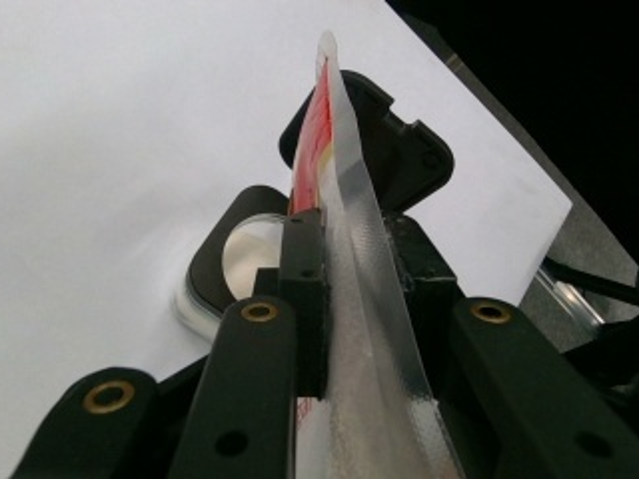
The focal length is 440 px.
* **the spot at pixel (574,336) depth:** 1360 mm.
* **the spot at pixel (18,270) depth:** 244 mm.
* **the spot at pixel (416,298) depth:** 85 mm.
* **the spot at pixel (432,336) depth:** 86 mm.
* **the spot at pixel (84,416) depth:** 57 mm.
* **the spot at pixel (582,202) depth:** 1486 mm.
